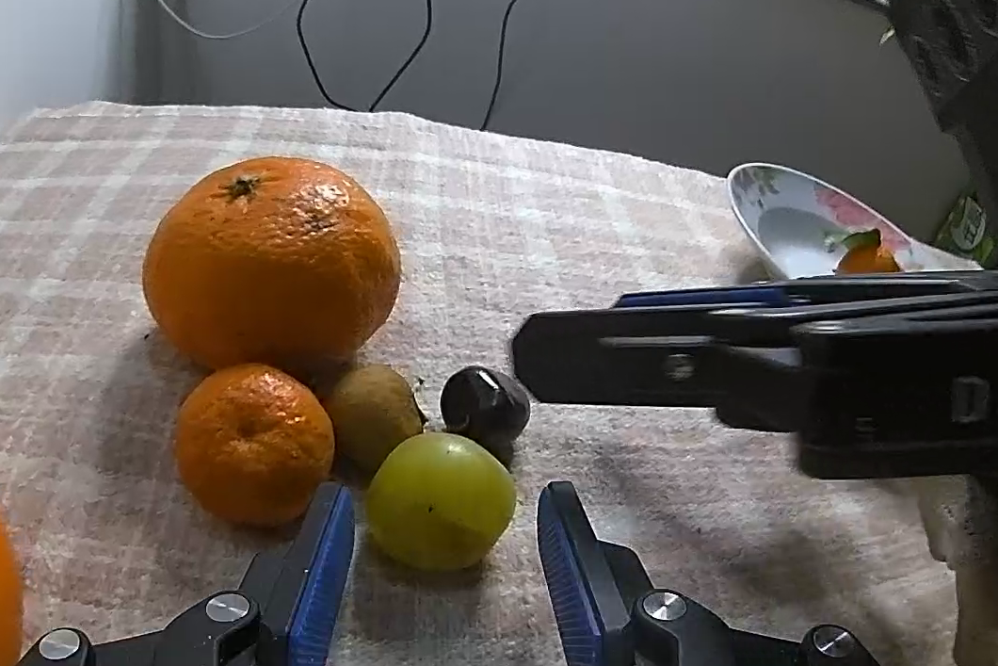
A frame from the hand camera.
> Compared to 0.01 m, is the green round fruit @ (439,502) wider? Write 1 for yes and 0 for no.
1
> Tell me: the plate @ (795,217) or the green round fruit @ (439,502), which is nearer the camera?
Depth-wise, of the plate @ (795,217) and the green round fruit @ (439,502), the nearer is the green round fruit.
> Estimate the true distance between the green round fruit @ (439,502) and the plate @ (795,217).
The straight-line distance between the green round fruit @ (439,502) and the plate @ (795,217) is 0.278 m.
